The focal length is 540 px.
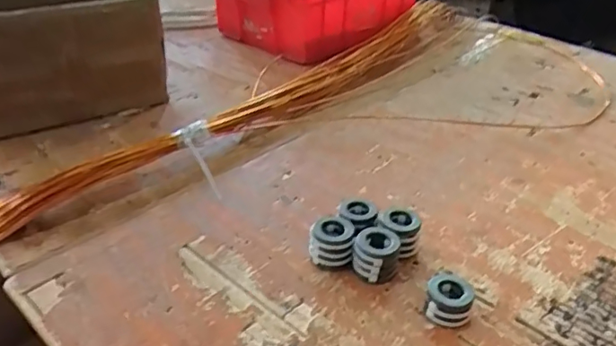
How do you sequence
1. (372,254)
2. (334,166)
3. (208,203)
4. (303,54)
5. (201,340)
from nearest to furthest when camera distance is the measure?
(201,340)
(372,254)
(208,203)
(334,166)
(303,54)

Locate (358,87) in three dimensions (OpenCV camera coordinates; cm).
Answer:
(9.7, -16.3, 102.0)

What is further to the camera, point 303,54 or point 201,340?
point 303,54

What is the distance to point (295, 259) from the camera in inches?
24.33

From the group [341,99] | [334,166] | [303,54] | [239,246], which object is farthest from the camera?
[303,54]

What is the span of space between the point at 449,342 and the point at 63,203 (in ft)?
1.626

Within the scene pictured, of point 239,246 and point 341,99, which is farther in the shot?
point 341,99

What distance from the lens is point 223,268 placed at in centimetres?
59.9

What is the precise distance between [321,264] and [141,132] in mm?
465

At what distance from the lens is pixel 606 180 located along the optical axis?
77.9 centimetres

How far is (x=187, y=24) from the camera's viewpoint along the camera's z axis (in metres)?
1.476

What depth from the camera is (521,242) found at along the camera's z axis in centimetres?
65.2

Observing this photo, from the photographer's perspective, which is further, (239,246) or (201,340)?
(239,246)

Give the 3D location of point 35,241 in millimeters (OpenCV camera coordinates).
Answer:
(-325, 82, 639)

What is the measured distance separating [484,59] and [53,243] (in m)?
0.964

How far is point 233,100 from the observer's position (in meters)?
1.020

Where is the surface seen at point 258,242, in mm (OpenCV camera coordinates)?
(-60, 84, 642)

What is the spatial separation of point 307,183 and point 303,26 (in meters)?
0.483

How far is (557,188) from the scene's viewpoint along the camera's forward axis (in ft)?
2.491

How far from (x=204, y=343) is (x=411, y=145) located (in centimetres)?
46.6

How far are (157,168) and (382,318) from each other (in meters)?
0.401

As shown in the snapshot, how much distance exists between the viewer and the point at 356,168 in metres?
0.774

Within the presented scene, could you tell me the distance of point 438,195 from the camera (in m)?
0.741
